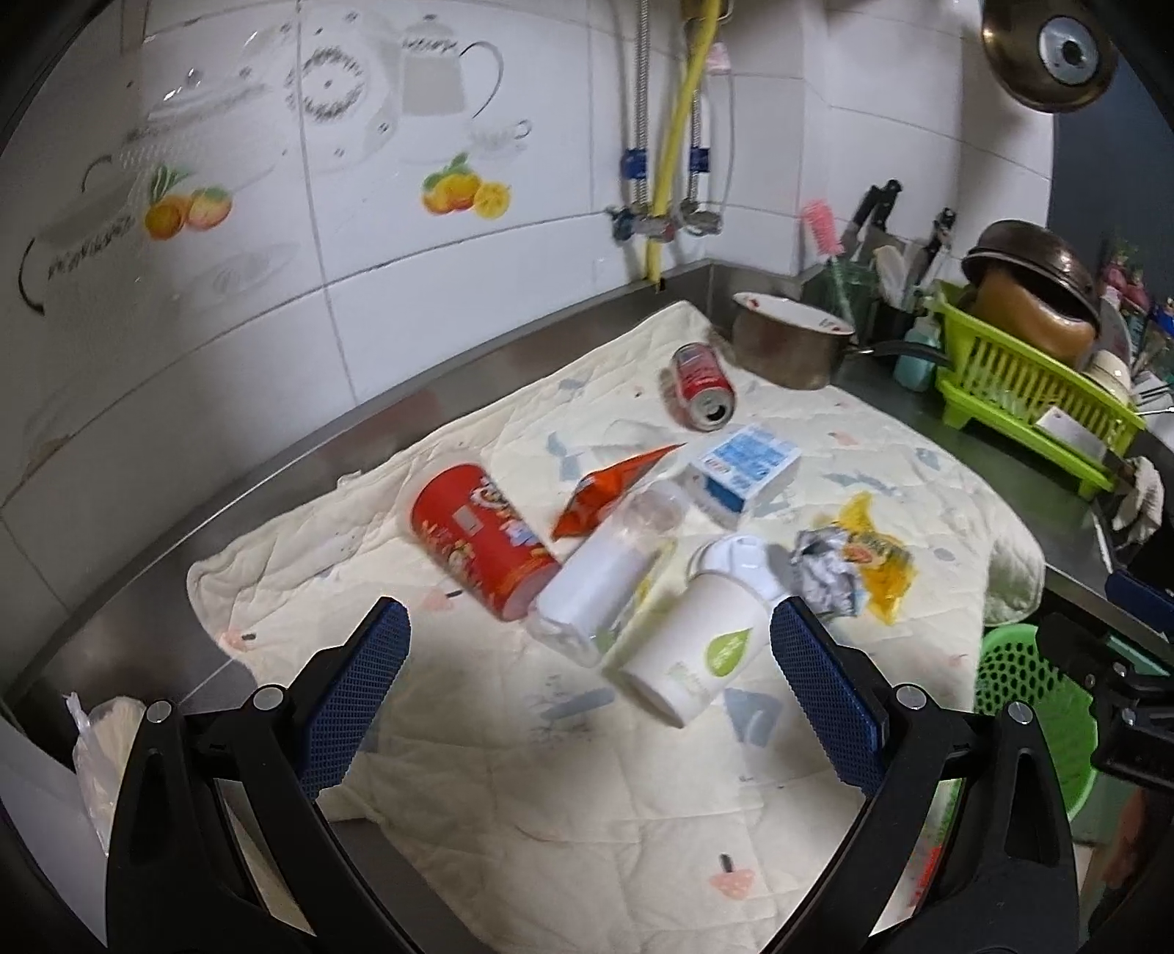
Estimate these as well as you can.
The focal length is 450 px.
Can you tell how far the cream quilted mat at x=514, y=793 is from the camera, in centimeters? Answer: Approx. 21.6 cm
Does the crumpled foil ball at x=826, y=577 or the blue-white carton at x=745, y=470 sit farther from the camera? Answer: The blue-white carton
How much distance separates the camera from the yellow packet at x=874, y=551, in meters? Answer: Approx. 0.287 m
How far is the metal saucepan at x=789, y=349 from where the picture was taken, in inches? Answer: Approx. 21.5 in
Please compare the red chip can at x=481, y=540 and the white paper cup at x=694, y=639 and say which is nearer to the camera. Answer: The white paper cup
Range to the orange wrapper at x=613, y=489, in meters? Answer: Approx. 0.302 m
